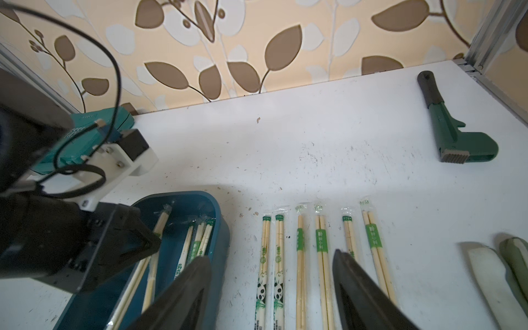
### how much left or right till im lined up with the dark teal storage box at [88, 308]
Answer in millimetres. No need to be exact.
left by 218 millimeters

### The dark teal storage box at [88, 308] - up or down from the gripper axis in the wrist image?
down

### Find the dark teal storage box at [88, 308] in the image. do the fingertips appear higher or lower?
higher

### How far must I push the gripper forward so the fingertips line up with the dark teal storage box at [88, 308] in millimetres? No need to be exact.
61 millimeters

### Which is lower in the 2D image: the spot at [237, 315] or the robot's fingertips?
the spot at [237, 315]

